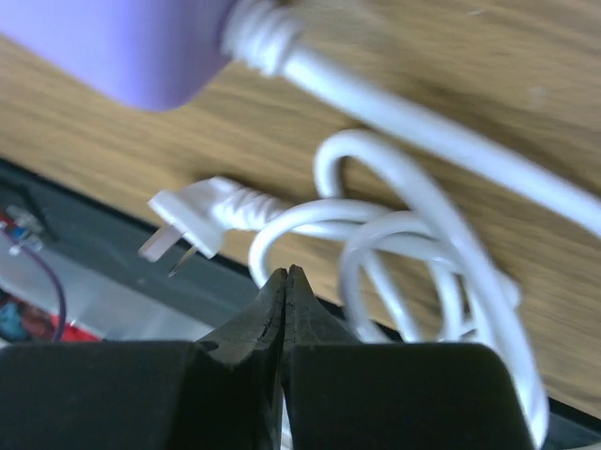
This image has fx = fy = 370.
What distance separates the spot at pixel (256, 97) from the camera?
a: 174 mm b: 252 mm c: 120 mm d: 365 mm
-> c
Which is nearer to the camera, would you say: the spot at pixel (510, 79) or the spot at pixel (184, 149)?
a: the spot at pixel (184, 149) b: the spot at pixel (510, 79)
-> b
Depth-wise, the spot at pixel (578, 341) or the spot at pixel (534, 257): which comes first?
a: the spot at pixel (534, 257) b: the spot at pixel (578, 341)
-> a
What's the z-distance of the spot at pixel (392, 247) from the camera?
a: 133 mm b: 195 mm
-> a
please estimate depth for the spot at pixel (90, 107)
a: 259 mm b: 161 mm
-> b
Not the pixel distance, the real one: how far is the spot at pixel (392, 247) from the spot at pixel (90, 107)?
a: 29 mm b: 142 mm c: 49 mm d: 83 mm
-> b
